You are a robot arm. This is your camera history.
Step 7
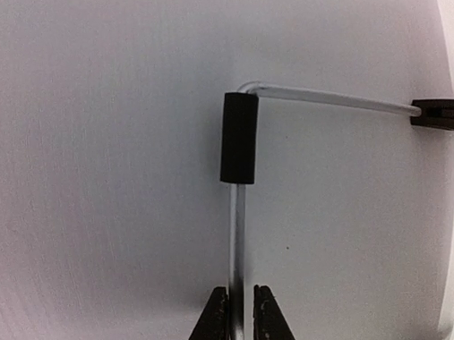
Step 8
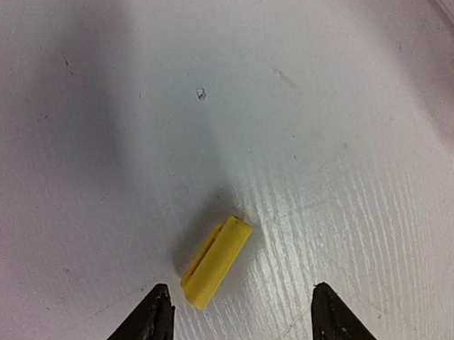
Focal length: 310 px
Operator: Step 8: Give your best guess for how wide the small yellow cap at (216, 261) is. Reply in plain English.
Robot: It measures about 1.4cm.
